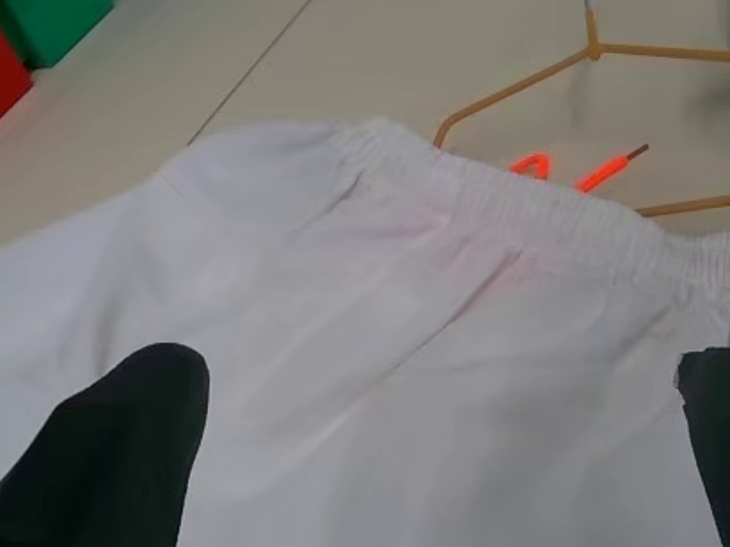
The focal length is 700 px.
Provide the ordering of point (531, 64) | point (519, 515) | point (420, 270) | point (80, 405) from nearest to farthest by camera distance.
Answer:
point (80, 405) < point (519, 515) < point (420, 270) < point (531, 64)

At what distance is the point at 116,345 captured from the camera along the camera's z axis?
12.07 inches

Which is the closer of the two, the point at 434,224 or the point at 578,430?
the point at 578,430

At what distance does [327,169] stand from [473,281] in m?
0.102

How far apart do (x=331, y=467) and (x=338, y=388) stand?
30mm

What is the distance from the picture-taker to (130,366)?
8.9cm

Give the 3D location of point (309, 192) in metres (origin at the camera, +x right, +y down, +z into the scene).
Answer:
(-0.025, -0.037, 0.329)

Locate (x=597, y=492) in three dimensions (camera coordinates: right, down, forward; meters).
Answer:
(0.072, 0.068, 0.211)

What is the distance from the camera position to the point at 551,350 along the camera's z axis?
0.246 metres

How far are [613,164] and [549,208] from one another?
6.0cm

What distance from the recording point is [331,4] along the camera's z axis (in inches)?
20.08

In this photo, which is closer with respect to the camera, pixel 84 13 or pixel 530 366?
pixel 530 366

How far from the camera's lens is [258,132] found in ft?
1.184

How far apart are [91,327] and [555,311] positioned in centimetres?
20.4

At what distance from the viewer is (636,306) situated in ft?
0.813

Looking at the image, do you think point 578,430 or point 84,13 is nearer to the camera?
point 578,430

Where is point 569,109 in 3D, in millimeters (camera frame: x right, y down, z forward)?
(102, -82, 352)

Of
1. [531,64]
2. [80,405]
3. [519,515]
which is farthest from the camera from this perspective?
[531,64]

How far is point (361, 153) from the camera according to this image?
0.338 m

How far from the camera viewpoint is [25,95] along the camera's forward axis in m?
0.545

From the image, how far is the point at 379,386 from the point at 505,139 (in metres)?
0.160

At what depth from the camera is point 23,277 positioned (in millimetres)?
347

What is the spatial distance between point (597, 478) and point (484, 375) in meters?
0.052
